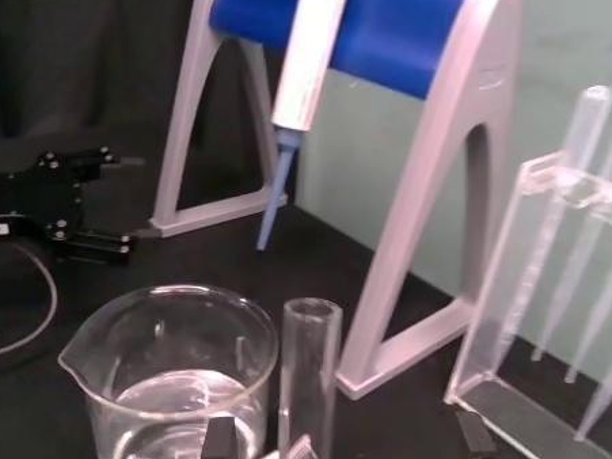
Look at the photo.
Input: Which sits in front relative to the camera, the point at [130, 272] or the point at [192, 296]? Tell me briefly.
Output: The point at [192, 296] is nearer the lens.
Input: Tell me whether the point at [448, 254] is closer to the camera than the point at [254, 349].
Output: No.
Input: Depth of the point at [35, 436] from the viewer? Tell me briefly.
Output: Around 336mm.
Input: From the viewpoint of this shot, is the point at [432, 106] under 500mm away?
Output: Yes.
